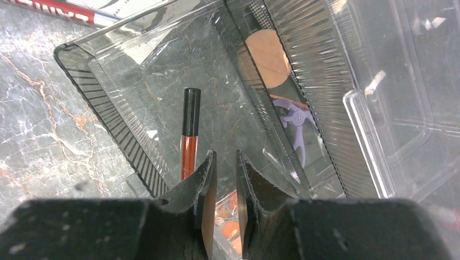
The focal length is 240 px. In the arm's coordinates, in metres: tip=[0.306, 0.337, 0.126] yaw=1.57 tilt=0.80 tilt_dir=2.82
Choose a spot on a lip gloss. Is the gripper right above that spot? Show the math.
Lip gloss: pixel (192, 93)
Where the gripper would land: (195, 132)
Error right in the picture ≈ -0.014 m
Error up in the picture ≈ 0.041 m
Picture right, in the arm's axes = (cos(yaw), sin(yaw)) = (cos(1.57), sin(1.57)) = (0.001, 1.000)
Picture up, in the arm's axes = (-sin(yaw), cos(yaw)) = (-1.000, 0.001)
Move = error right × picture right + error up × picture up = -0.014 × (0.001, 1.000) + 0.041 × (-1.000, 0.001) = (-0.041, -0.014) m
Target = tip + move = (0.306, 0.337) + (-0.041, -0.014) = (0.265, 0.323) m
Distance to move = √((-0.041)² + (-0.014)²) = 0.043 m
Lined up (within 0.02 m)? 0.043 ≥ 0.02, so no
